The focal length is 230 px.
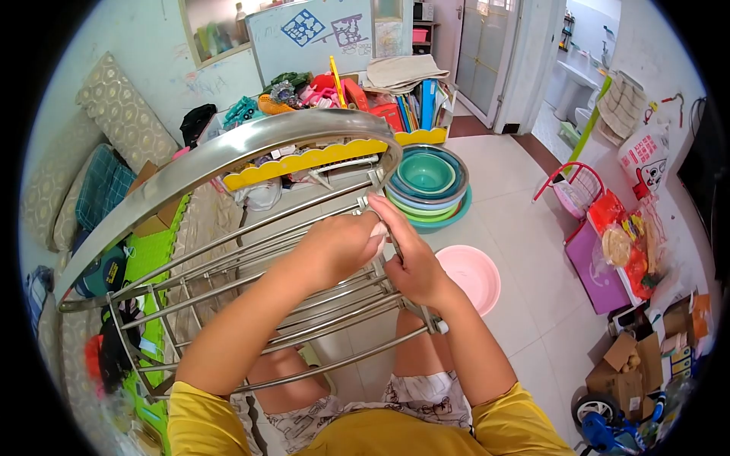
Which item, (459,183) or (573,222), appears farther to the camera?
(573,222)

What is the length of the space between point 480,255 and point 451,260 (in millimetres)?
151

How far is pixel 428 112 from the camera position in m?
1.05

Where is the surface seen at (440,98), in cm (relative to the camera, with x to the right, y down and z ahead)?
(29.6, -59.8, 93.2)

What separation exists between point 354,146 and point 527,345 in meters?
1.26

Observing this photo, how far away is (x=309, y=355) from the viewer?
0.78 metres

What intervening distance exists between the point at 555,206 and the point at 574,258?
1.514 ft

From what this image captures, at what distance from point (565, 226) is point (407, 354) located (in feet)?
4.53

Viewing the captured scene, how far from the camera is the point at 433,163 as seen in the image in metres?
1.04

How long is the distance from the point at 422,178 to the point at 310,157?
541mm

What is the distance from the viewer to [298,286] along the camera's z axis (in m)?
0.22

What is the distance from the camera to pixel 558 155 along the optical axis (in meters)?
1.82

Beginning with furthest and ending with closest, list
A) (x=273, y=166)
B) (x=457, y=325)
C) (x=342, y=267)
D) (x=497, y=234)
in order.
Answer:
(x=497, y=234) > (x=273, y=166) > (x=457, y=325) > (x=342, y=267)

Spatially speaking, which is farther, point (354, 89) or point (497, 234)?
point (497, 234)

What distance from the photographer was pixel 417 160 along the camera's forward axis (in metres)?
1.05

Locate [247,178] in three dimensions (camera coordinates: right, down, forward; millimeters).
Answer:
(-648, -247, 1026)

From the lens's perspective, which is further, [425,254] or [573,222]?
[573,222]

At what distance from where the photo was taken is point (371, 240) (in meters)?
0.28

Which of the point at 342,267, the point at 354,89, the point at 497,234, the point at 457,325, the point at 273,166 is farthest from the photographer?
the point at 497,234

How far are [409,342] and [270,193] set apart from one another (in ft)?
3.60

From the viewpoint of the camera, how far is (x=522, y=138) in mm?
1792

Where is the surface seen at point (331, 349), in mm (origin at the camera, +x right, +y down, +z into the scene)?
(-182, 493, 847)

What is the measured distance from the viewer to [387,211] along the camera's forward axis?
271mm
